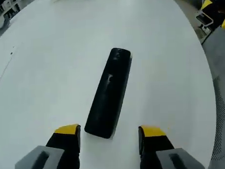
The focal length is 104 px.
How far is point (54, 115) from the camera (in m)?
0.145
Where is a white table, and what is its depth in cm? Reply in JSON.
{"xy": [37, 46], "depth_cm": 22.6}
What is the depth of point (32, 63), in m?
0.198
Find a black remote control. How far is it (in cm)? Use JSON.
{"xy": [109, 91], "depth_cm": 15.3}
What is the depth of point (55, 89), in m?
0.168
